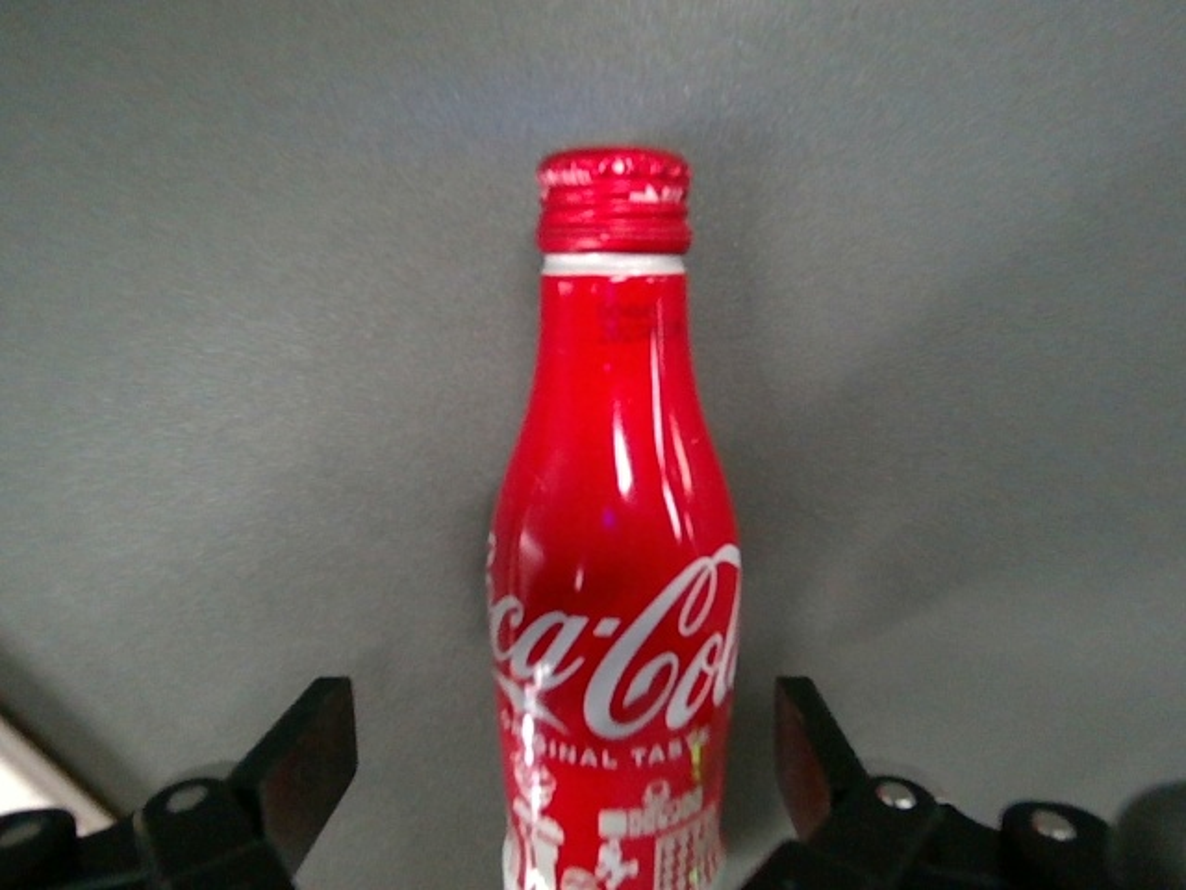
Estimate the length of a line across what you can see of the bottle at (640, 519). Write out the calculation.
Real size ≈ 4.4 cm
Edges: (495, 519), (732, 519)
Size in the image = 732 - 495 = 237 px
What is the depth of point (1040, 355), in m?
0.156
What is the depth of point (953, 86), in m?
0.144
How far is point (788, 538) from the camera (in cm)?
16.7
